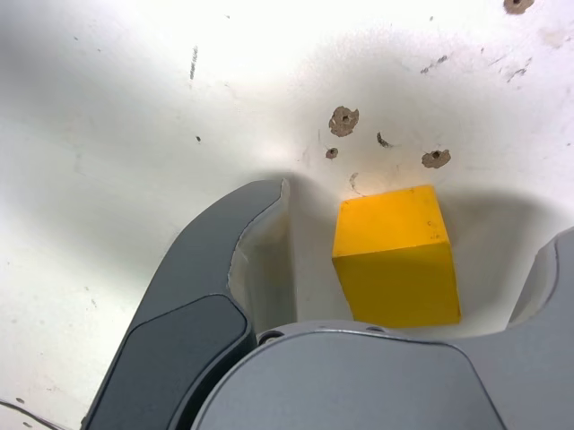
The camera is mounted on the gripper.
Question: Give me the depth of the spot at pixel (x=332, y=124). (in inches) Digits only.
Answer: 5.6

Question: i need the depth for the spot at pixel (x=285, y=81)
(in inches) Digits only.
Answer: 5.4

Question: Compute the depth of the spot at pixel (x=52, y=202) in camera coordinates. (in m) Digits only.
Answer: 0.198

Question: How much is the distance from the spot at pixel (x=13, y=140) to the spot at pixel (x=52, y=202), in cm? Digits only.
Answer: 3.7

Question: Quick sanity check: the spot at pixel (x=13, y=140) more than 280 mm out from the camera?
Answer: Nope

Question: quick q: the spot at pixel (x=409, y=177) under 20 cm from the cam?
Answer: Yep

